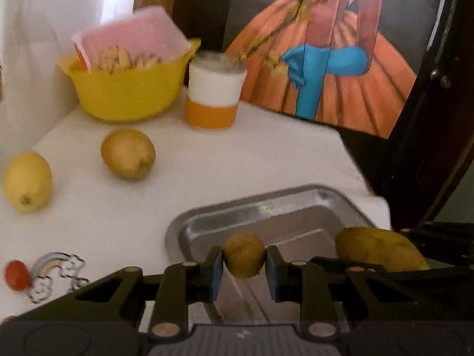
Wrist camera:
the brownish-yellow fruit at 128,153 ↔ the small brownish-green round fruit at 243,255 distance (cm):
17
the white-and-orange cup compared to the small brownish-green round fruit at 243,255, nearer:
small brownish-green round fruit
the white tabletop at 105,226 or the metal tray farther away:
metal tray
